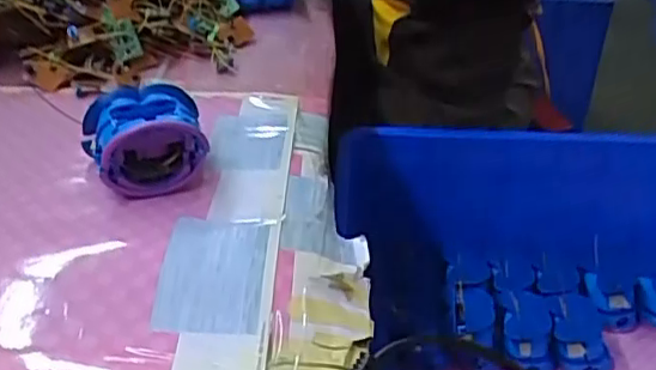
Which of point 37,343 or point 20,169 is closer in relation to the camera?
point 37,343

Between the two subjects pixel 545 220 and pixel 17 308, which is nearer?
pixel 17 308

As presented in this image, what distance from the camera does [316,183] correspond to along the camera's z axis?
0.597m

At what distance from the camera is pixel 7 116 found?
67.8 centimetres

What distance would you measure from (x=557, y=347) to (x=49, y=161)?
62.6 centimetres

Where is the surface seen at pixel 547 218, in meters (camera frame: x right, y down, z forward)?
(0.290, 0.044, 0.929)

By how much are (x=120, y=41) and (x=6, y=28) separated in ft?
0.374

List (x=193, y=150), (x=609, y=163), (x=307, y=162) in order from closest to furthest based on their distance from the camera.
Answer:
(x=193, y=150) → (x=307, y=162) → (x=609, y=163)

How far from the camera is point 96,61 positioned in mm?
751

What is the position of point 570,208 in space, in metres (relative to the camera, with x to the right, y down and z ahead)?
(0.317, 0.031, 0.922)

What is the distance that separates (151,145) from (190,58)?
26.7cm

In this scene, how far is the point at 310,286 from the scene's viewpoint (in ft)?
1.583

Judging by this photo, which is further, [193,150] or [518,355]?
[518,355]

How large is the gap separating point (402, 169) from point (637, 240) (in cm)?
34.1

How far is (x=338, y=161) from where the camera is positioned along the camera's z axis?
924 millimetres

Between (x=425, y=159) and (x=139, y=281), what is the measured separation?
53.3 cm

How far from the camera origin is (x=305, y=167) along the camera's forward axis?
2.043ft

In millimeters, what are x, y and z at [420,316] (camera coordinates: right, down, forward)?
(117, 166, 893)

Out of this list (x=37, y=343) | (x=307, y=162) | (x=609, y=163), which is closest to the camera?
(x=37, y=343)

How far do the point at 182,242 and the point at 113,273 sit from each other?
0.187 ft

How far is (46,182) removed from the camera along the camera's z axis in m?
0.572

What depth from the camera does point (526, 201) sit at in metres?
0.927

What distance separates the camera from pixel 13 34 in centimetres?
74.7
